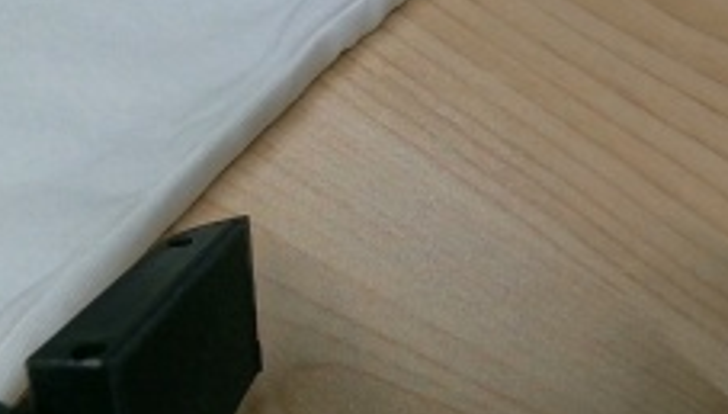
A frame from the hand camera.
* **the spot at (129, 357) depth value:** 6 centimeters
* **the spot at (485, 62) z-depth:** 14 centimeters
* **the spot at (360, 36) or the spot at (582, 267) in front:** the spot at (582, 267)
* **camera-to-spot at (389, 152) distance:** 13 centimeters
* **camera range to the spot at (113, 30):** 15 centimeters
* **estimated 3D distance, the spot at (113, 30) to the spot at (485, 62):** 7 centimeters
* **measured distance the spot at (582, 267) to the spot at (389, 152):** 4 centimeters
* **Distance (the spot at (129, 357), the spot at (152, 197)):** 6 centimeters
